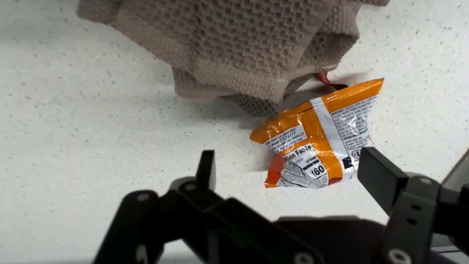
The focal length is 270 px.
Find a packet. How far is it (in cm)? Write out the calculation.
Position in the image: (319, 143)
Edge pixels: (313, 98), (340, 181)
Size in the image = √((340 − 313)² + (181 − 98)²) = 87 px
Physical size ≈ 7.8 cm
Depth = focal length × physical size / size in the image = 270 × 7.8 / 87 = 24.2 cm
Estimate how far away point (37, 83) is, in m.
0.213
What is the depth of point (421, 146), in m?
0.307
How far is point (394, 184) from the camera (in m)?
0.127
